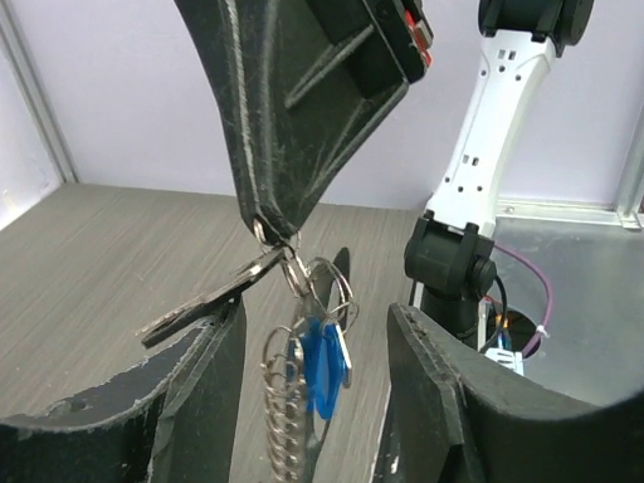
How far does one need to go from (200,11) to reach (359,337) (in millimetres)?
477

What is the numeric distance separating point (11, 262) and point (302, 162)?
2.577ft

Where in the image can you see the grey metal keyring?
[332,288]

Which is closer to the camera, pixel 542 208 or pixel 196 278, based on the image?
pixel 196 278

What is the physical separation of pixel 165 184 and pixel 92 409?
3.050 ft

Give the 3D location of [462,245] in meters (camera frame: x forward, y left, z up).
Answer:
(0.474, -0.135, -0.004)

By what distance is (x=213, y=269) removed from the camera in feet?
2.333

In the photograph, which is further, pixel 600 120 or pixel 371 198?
pixel 371 198

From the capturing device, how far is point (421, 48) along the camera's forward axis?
171mm

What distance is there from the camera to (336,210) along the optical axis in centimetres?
81.8

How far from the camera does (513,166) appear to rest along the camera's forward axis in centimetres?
76.3

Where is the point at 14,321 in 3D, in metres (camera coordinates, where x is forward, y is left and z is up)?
(0.649, 0.406, -0.106)

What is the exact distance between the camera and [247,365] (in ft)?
1.834

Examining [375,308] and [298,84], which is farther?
[375,308]

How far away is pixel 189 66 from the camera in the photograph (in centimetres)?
80.1

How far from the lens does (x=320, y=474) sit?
44.4cm

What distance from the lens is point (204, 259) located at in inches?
28.86

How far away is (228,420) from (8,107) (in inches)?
37.57
